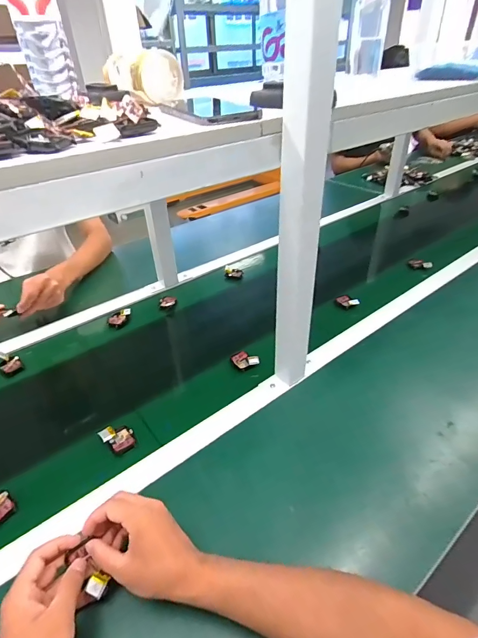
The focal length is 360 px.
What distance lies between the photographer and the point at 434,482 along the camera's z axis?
0.487 meters

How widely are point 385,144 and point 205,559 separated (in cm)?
160.7

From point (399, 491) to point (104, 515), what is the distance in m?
0.370

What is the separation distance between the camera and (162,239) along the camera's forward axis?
2.749ft

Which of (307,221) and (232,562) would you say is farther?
(307,221)

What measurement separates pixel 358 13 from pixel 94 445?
2.949ft

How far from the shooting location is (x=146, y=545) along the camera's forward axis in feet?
1.191

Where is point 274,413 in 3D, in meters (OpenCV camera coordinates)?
(0.055, 0.147, 0.569)

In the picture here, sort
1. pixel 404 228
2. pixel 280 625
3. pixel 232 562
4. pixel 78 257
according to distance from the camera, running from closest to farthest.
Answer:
1. pixel 280 625
2. pixel 232 562
3. pixel 78 257
4. pixel 404 228

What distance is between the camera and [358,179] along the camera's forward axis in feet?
4.946

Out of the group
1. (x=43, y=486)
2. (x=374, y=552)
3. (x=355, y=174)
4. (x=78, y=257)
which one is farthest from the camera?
(x=355, y=174)

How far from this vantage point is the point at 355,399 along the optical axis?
59.0 centimetres

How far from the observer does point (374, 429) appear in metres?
0.558

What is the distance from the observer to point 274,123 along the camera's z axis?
415mm

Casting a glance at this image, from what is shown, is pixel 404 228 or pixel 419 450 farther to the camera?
pixel 404 228

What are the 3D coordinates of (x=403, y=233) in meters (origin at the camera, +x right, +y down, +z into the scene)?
(0.626, -0.325, 1.387)

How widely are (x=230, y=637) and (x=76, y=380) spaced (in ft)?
3.063

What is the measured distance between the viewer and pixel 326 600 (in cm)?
34.1

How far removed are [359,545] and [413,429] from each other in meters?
0.203

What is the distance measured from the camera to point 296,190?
1.461 ft

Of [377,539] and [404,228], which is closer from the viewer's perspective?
[377,539]

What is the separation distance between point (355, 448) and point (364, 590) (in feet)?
0.670

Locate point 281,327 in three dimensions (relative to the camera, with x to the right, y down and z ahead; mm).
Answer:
(69, 13, 584)
